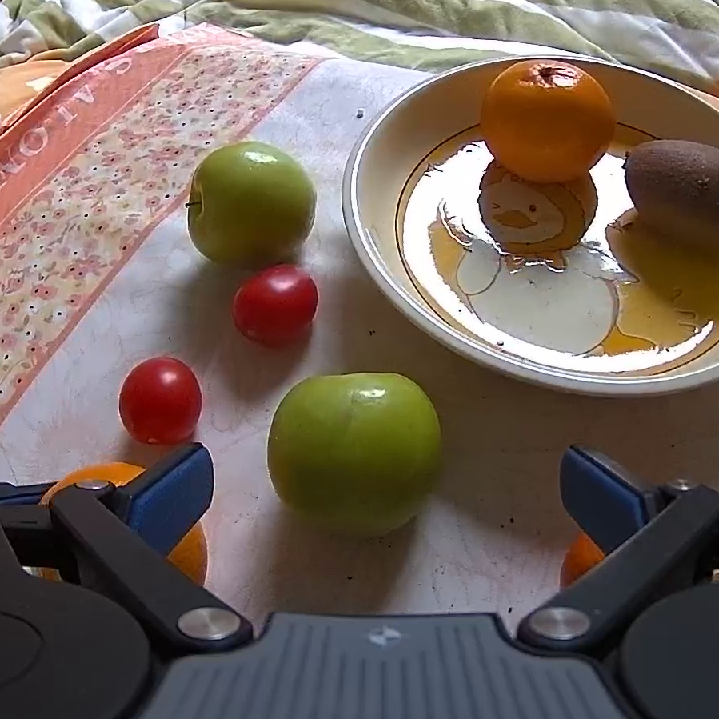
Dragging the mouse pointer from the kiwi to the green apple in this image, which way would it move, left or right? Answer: left
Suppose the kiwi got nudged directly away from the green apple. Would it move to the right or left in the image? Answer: right
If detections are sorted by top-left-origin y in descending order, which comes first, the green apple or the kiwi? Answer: the green apple
